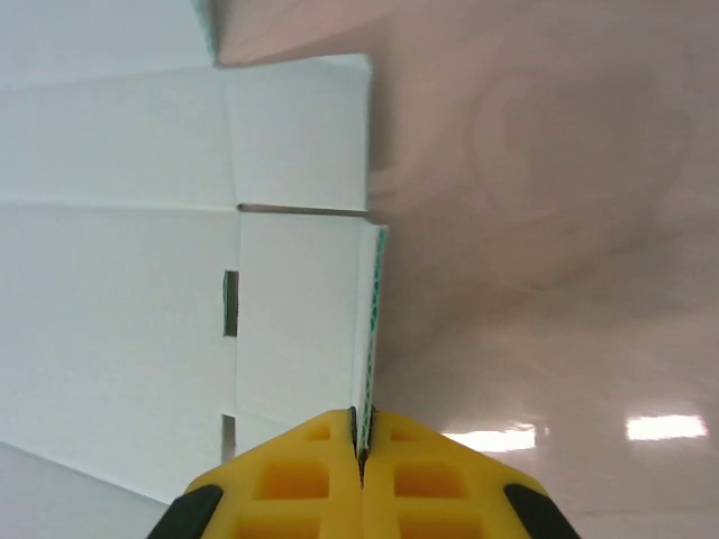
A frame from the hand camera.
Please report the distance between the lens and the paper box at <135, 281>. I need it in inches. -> 5.9 in
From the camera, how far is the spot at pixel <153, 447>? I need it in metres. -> 0.163 m
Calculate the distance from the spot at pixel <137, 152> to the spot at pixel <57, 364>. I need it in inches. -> 3.8 in
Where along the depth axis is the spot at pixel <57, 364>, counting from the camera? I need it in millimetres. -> 174 mm
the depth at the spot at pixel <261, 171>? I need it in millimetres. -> 124 mm
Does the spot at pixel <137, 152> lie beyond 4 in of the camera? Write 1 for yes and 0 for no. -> 1
